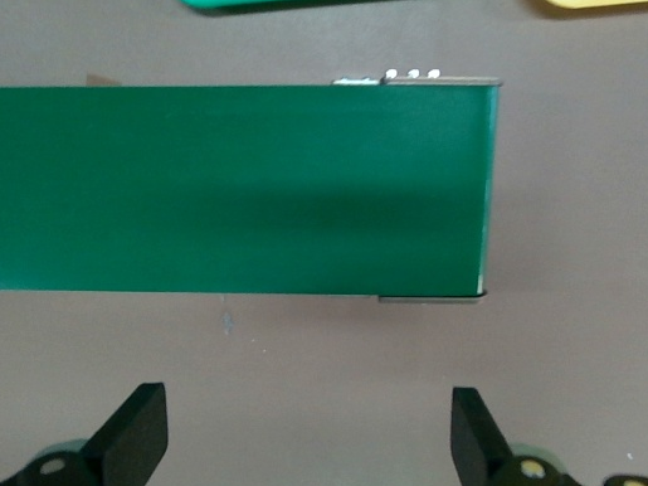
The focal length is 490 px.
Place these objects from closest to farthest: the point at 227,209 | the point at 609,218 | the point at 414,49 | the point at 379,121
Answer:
1. the point at 379,121
2. the point at 227,209
3. the point at 414,49
4. the point at 609,218

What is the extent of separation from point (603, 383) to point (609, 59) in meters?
0.29

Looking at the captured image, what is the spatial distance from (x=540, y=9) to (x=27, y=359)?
1.801 ft

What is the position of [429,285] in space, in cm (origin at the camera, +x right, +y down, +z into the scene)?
(7.7, 3.1, 35.4)

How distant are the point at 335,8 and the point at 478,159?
162 millimetres

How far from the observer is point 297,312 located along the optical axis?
44.5 cm

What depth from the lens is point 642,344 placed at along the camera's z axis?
0.43 metres

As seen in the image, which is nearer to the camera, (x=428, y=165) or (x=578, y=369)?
(x=428, y=165)

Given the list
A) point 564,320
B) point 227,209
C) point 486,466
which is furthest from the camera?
point 564,320

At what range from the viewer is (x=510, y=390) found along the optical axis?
45.2 centimetres

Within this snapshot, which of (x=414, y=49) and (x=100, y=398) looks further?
(x=100, y=398)

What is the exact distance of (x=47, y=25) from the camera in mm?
389

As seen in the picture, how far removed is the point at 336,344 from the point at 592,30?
33.5 centimetres

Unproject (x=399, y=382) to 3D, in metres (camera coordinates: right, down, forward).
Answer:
(0.071, 0.130, 0.458)

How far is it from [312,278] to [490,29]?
234 millimetres

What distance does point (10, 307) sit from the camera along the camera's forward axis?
1.527 feet

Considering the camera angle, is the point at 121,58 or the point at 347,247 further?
the point at 121,58

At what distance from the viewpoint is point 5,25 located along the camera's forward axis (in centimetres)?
39.2

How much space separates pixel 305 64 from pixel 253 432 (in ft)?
1.14

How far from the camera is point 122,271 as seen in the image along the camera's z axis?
0.36m

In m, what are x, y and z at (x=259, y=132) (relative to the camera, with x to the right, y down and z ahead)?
(-0.043, -0.075, 0.329)

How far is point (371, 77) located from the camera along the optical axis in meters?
0.38

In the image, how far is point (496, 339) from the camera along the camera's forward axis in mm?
438
